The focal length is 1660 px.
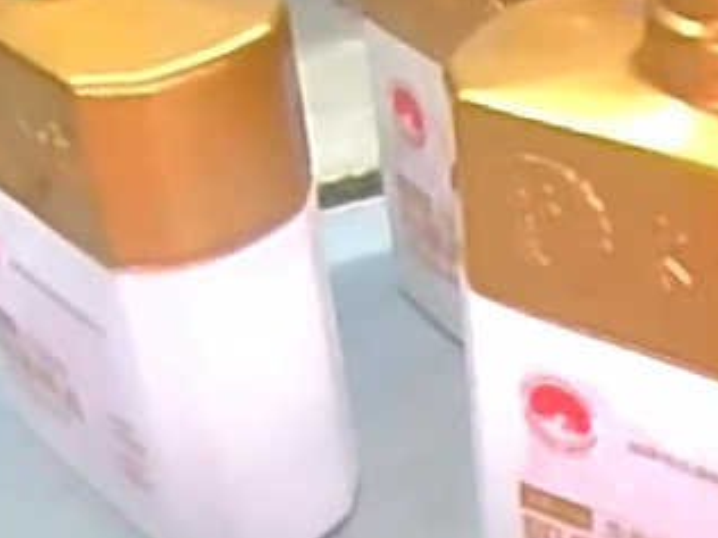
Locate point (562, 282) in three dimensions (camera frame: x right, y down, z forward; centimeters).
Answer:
(3.7, 0.3, 30.3)

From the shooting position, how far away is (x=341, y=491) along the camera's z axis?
15.31 inches

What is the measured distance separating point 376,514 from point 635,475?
4.20 inches

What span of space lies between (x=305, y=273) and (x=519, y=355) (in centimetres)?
5.6

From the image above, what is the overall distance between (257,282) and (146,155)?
1.60 inches

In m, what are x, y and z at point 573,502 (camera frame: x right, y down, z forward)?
(0.043, 0.047, 0.333)

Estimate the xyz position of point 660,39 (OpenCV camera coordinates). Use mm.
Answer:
(51, -39, 280)

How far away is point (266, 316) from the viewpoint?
354 mm

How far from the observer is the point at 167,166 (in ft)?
1.074

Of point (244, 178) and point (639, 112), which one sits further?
point (244, 178)

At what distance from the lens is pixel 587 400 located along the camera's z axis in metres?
0.315

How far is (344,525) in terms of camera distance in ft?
1.323

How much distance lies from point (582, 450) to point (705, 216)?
0.221 ft

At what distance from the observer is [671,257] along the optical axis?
28.2 cm

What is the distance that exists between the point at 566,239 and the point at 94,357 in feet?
0.403

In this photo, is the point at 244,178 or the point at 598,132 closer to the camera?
the point at 598,132

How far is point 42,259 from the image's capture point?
0.365 meters

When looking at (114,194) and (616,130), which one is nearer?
(616,130)

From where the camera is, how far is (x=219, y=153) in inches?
13.07

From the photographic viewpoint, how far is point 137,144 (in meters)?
0.322

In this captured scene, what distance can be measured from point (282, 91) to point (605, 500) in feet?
0.343
